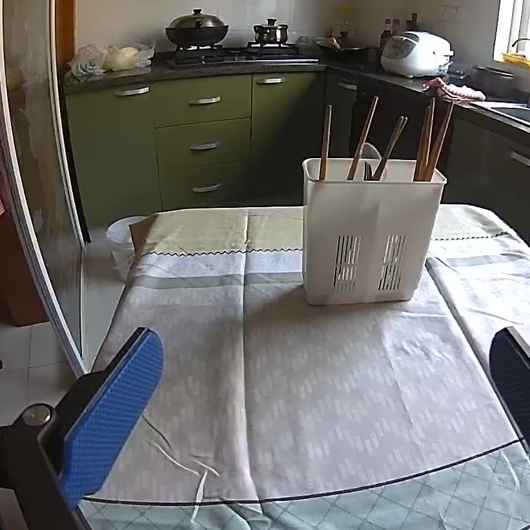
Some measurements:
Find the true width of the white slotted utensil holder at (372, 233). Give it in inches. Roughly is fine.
~5 inches
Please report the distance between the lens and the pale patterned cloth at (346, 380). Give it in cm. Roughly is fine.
~36 centimeters
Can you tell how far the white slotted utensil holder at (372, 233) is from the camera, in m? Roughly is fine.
~0.41 meters
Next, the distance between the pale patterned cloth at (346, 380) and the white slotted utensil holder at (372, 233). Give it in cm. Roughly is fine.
~15 centimeters
